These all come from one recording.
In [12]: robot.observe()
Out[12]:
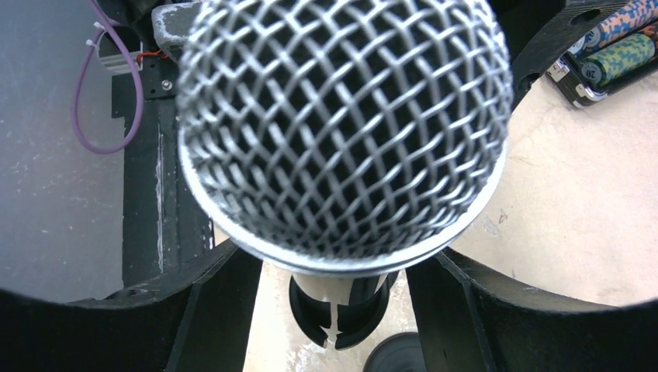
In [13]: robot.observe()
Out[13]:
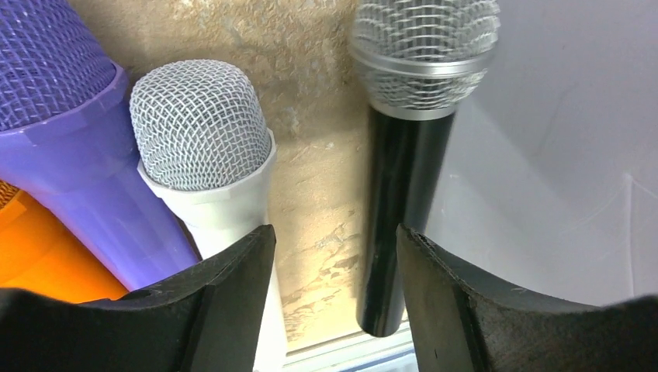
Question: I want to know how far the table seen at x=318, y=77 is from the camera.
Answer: 14.8 cm

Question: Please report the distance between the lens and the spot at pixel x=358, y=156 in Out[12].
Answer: 6.1 cm

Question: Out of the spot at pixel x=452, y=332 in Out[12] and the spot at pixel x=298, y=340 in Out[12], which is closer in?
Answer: The spot at pixel x=452, y=332 in Out[12]

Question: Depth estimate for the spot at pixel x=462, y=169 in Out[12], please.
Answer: 6.5 cm

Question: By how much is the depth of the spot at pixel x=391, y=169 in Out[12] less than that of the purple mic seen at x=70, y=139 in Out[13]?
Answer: 3.2 cm

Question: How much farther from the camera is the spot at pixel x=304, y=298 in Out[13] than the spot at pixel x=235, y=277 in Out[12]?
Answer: 13.9 cm

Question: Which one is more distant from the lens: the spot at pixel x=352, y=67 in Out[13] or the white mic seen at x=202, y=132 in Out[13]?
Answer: The spot at pixel x=352, y=67 in Out[13]

